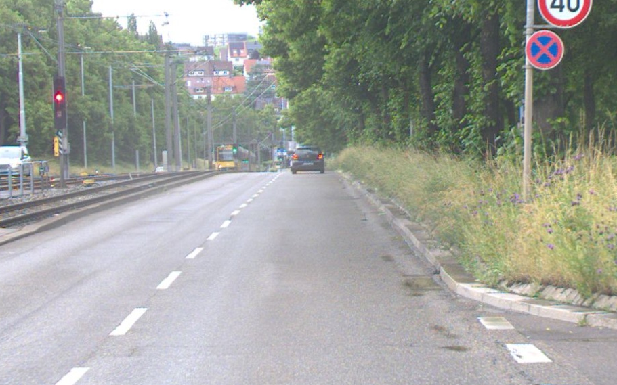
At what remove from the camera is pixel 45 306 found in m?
22.2

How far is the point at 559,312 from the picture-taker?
20.7 meters

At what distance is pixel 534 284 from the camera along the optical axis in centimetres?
2272

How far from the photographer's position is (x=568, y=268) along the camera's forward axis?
851 inches

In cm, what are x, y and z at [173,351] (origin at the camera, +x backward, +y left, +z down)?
(-1775, 103, 121)

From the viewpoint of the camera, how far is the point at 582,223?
21.8 metres

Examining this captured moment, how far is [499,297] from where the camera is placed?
22567 millimetres

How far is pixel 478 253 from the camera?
2782 centimetres

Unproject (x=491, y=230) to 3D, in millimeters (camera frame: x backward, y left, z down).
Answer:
(-27819, -2194, 451)

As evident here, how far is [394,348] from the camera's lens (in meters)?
18.1

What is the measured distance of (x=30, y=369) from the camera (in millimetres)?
16249

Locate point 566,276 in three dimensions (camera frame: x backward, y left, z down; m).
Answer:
(-21.67, -2.41, 0.78)
